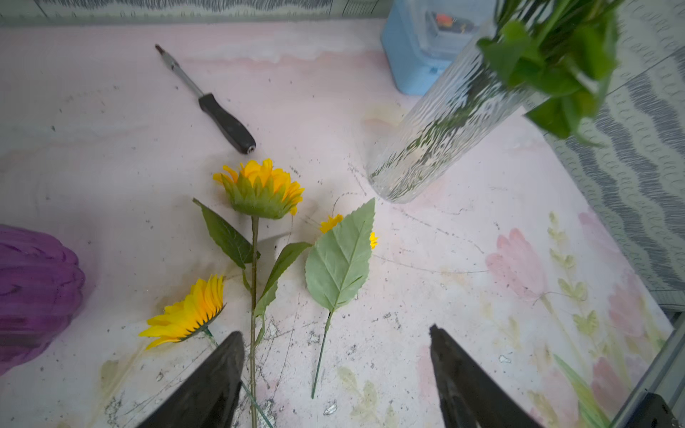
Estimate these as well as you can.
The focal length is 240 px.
Q: What depth does the camera see the loose leaf at (x=341, y=259) at?
A: 9.8 inches
Q: Estimate the distance between the camera and the surface at (x=67, y=309).
A: 7.7 inches
Q: Next: the surface at (x=204, y=304) or the screwdriver at (x=223, y=117), which is closer to the camera?
A: the surface at (x=204, y=304)
Q: Tell me the distance from the viewpoint to the surface at (x=395, y=86).
A: 16.7 inches
Q: Work out how far the surface at (x=570, y=324) is from the camera's viewpoint.
A: 14.0 inches
